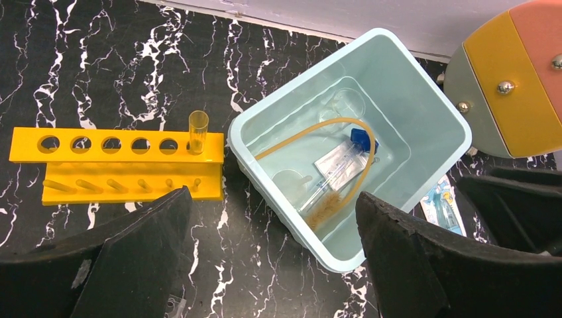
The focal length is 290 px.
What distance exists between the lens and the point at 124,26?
1.519 feet

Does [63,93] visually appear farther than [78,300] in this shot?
Yes

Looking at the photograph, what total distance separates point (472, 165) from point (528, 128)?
142 millimetres

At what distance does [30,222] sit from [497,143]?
2.364 ft

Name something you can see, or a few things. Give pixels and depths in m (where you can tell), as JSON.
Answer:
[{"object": "tub", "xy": [411, 79], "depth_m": 0.417}, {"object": "yellow rack", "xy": [116, 149]}]

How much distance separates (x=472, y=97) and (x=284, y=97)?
1.240 ft

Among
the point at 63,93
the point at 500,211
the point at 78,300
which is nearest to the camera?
the point at 78,300

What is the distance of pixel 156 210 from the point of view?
11.0cm

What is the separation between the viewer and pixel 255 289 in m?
0.417

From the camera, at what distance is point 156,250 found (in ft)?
0.355

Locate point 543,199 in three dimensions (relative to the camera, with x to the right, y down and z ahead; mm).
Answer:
(182, 26, 193)

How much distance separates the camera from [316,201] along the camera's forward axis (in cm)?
46.0

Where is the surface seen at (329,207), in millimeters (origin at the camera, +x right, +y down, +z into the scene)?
(85, 72, 452)

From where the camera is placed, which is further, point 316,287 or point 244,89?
point 244,89

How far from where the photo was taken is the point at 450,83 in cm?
54.1

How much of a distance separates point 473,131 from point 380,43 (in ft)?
0.869

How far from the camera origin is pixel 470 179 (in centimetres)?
23.8

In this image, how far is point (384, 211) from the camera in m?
0.113
